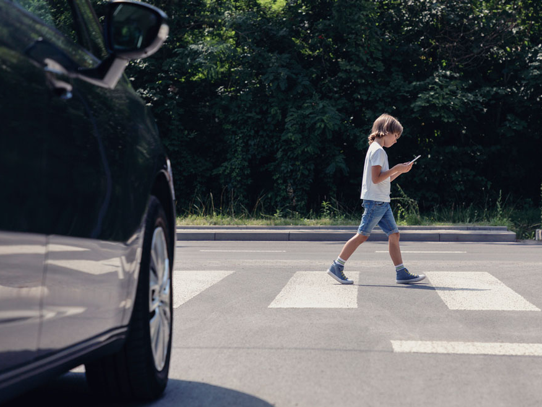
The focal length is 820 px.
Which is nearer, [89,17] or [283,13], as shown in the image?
[89,17]

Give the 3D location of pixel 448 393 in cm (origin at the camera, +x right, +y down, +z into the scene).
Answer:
(85, 91, 390)

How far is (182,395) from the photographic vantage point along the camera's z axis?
3.88m

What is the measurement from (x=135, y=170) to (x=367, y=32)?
1751 cm

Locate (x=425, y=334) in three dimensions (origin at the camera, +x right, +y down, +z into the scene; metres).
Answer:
(1.04, 0.88, 5.50)

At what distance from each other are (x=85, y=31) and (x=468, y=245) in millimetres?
12292

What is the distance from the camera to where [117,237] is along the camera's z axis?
3029mm

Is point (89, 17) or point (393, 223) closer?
point (89, 17)

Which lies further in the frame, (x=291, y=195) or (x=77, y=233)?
(x=291, y=195)

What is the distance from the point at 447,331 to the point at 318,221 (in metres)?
12.7

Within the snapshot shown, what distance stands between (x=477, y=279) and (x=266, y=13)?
14.2 m

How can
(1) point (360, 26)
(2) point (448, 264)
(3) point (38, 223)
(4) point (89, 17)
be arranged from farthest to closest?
(1) point (360, 26) → (2) point (448, 264) → (4) point (89, 17) → (3) point (38, 223)

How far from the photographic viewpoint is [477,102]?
19985 millimetres

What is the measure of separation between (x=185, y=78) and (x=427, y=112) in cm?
656

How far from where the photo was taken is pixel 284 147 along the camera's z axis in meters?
20.2

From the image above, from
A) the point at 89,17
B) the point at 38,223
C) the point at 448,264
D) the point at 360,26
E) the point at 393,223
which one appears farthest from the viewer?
the point at 360,26

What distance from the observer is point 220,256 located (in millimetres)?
11943

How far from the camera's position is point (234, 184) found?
20.9m

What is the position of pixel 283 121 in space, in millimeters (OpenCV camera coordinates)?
(302, -2047, 20444)

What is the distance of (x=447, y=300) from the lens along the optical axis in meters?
7.15

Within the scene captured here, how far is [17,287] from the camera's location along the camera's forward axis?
2201mm

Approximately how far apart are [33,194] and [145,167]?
3.83ft

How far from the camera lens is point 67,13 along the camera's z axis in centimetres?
318
